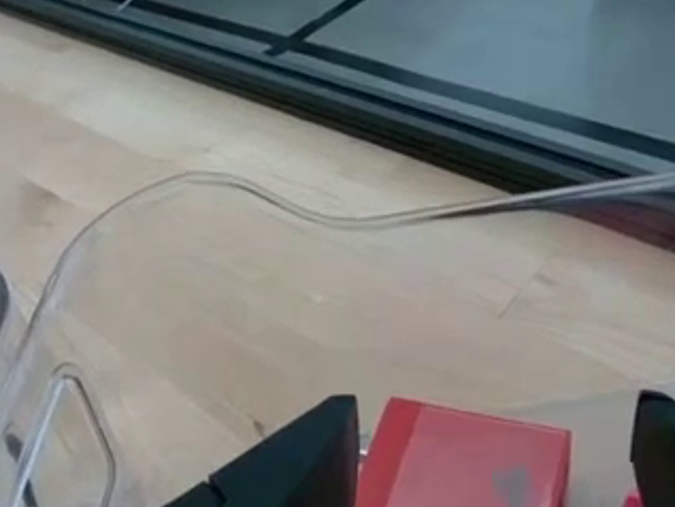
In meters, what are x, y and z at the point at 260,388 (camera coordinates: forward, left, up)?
(0.257, 0.027, -0.050)

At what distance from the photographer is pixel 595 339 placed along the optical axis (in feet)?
0.778

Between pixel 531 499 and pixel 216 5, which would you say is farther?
pixel 216 5

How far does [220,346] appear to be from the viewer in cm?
27.7

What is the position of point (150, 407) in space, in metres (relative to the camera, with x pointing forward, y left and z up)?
(0.263, 0.068, -0.058)

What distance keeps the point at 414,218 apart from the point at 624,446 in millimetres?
138

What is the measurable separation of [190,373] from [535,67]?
188.0 centimetres

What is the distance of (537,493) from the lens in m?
0.172

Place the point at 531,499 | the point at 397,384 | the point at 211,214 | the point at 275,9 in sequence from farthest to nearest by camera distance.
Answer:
the point at 275,9
the point at 211,214
the point at 397,384
the point at 531,499

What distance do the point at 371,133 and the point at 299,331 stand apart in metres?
0.125

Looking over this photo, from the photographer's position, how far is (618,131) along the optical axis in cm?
166.1

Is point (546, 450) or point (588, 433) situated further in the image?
point (588, 433)

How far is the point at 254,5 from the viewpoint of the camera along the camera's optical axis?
2622mm

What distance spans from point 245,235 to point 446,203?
9.2cm

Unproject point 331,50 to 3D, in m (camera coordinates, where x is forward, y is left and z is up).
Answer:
(2.261, 0.010, 0.641)

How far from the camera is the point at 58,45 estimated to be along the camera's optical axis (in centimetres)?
51.9

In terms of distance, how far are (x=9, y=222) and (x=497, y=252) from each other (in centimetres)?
24.8

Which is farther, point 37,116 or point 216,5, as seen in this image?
point 216,5

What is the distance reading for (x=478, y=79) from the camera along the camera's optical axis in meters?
1.965

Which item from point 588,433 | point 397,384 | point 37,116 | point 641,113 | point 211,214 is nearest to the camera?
point 588,433

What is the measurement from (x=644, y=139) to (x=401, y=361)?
157.1 cm

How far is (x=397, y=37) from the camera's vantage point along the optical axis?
2238 millimetres

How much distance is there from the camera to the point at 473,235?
29.0cm
